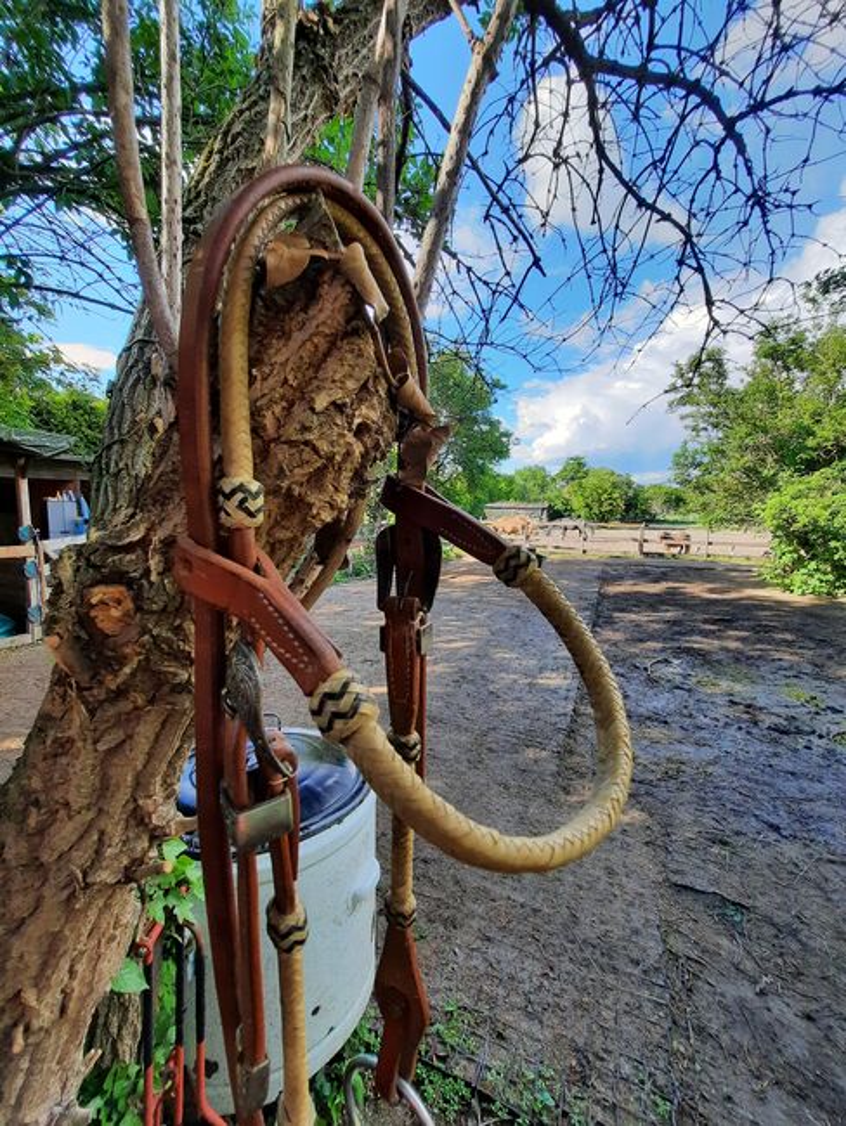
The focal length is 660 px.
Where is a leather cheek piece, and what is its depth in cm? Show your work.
Position in the image: (259, 610)
Edge pixels: (177, 544), (335, 671)
Apparent span = sqrt((335 - 177)**2 + (671 - 544)**2) = 203 px
True span ~ 10.6 cm
Depth = focal length * true span / apparent span = 660 * 10.6 / 203 = 34.5 cm
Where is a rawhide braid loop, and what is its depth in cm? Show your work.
Position in the image: (453, 823)
Edge pixels: (356, 764), (630, 747)
Apparent span = sqrt((630 - 356)**2 + (764 - 747)**2) = 275 px
True span ~ 13.4 cm
Depth = focal length * true span / apparent span = 660 * 13.4 / 275 = 32.2 cm
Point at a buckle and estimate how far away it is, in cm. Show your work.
Position in the image: (257, 820)
Edge pixels: (226, 827), (292, 815)
Apparent span = sqrt((292 - 226)**2 + (827 - 815)**2) = 67 px
True span ~ 3.7 cm
Depth = focal length * true span / apparent span = 660 * 3.7 / 67 = 36.4 cm
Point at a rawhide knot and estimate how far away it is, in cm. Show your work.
Position in the image: (342, 705)
Edge pixels: (316, 723), (364, 688)
Apparent span = sqrt((364 - 316)**2 + (723 - 688)**2) = 59 px
True span ~ 2.9 cm
Depth = focal length * true span / apparent span = 660 * 2.9 / 59 = 32.4 cm
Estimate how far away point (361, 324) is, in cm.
42.8
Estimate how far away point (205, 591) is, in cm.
36.7
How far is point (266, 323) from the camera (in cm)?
42.5
